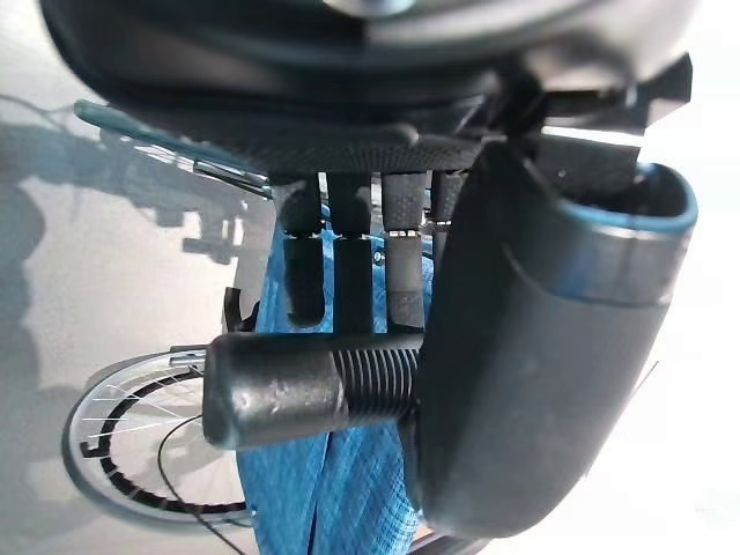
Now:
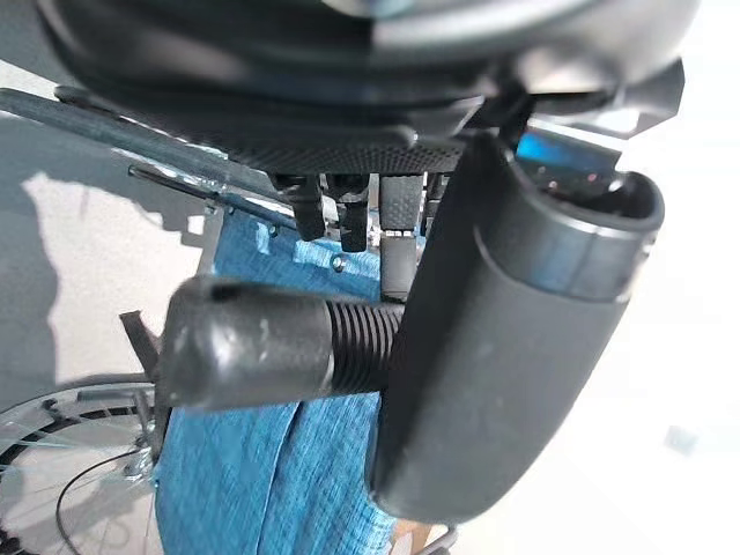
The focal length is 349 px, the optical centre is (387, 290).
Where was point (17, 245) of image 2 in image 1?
[221, 233]
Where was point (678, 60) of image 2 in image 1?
on the gripper
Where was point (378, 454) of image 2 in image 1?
on the gripper
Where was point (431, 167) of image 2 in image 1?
on the gripper
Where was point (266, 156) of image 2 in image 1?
on the gripper
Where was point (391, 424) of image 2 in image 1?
on the gripper
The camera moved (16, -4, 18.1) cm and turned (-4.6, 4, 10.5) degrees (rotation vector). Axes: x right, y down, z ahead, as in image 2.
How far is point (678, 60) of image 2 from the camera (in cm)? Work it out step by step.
In image 1: it moves with the camera, so can't triangulate
Depth by eye ≈ 5.1 cm
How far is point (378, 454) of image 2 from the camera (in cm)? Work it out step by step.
In image 1: it moves with the camera, so can't triangulate
Depth by eye ≈ 8.0 cm
